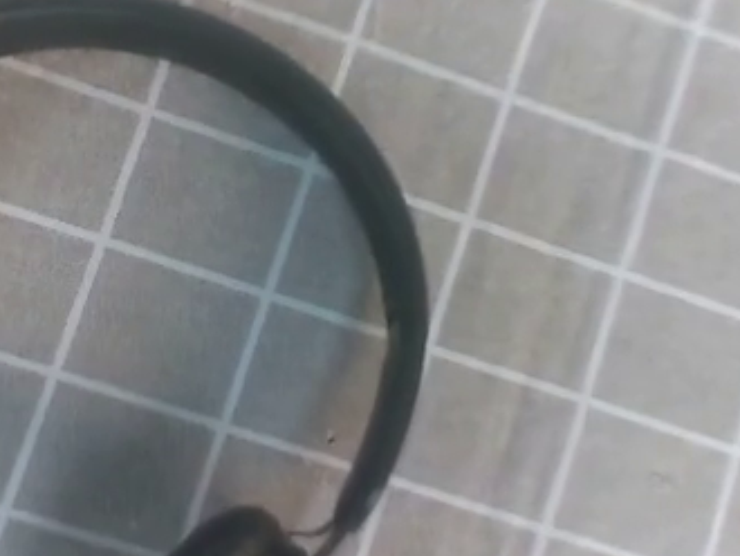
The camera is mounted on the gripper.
[INFO] the surface at (312,1) / the surface at (93,290) distance (millimeters): 106
[INFO] sensor-to-surface at (274,61) distance (millimeters): 376
[INFO] sensor-to-surface at (512,368) distance (millimeters): 392
[INFO] the surface at (93,290) depth estimate (millimeters): 380
[INFO] distance from camera to the surface at (133,187) (millimeters): 386
